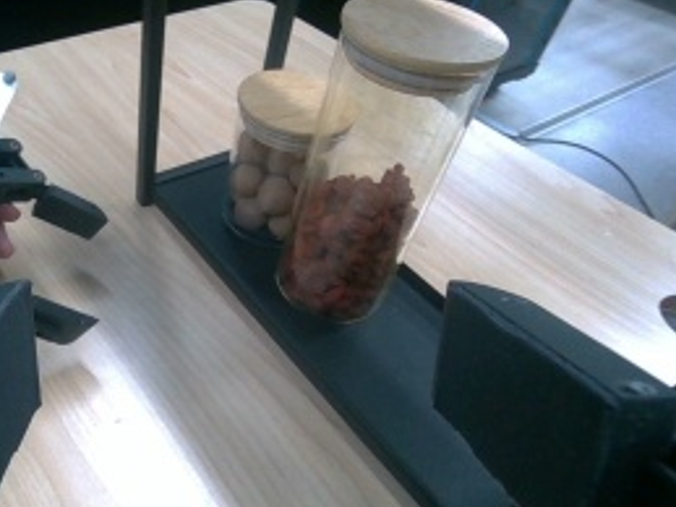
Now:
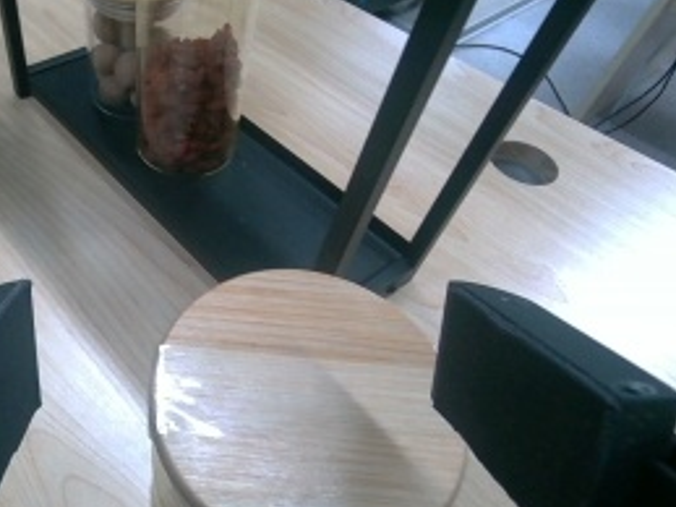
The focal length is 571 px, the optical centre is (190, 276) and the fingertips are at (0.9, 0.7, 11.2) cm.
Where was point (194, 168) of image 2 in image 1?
[344, 314]
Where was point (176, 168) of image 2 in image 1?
[322, 311]
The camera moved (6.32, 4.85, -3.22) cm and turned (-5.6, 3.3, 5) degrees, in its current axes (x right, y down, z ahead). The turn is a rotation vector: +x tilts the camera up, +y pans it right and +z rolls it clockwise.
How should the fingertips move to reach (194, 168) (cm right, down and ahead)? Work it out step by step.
Match in image 1: (344, 314)
Lens distortion: small
Corrected for the turn = (344, 314) rotated by (5.6, -3.3, -5) degrees = (309, 246)
Disparity in x = 309 - 194 = 115 px
Pixels from centre = 309 - 190 = 119 px
Depth = (focal length * move right - pixels from centre * move ahead) / disparity = (571 * 6.32 - 119 * (-3.22)) / 115 = (3608.72 - (-383.18)) / 115 = 3991.9 / 115 = 34.7 cm
Right of the camera = (x - centre x) * depth / focal length = (194 - 190) * 34.7 / 571 = 0.2 cm
Down from the camera = (y - centre y) * depth / focal length = (168 - 276) * 34.7 / 571 = -6.6 cm
Offset = (right, down, depth) - fingertips = (0.2, -6.6, 34.7) - (0.9, 0.7, 11.2) = (-0.7, -7.3, 23.5) cm
Between the fingers? no
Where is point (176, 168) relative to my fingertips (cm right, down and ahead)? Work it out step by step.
Match in image 1: (322, 311)
Lens distortion: small
Corrected for the turn = (322, 311) rotated by (5.6, -3.3, -5) degrees = (288, 245)
Disparity in x = 288 - 176 = 112 px
Pixels from centre = 288 - 190 = 98 px
Depth = (focal length * move right - pixels from centre * move ahead) / disparity = (571 * 6.32 - 98 * (-3.22)) / 112 = (3608.72 - (-315.56)) / 112 = 3924.28 / 112 = 35.0 cm
Right of the camera = (x - centre x) * depth / focal length = (176 - 190) * 35.0 / 571 = -0.9 cm
Down from the camera = (y - centre y) * depth / focal length = (168 - 276) * 35.0 / 571 = -6.6 cm
Offset = (right, down, depth) - fingertips = (-0.9, -6.6, 35.0) - (0.9, 0.7, 11.2) = (-1.8, -7.3, 23.8) cm
Between the fingers? no
